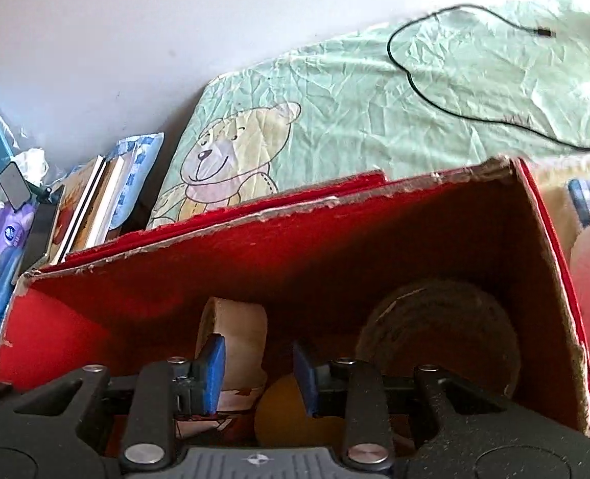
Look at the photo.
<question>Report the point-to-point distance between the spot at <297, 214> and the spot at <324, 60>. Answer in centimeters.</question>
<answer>38.8</answer>
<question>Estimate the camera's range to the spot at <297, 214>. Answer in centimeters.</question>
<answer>14.8</answer>
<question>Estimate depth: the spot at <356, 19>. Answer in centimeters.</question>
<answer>47.2</answer>
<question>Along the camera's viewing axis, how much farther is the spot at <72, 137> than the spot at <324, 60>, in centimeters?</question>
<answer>20.6</answer>
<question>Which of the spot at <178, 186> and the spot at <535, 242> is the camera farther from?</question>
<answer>spot at <178, 186></answer>
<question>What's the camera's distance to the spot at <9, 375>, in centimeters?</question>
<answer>18.4</answer>
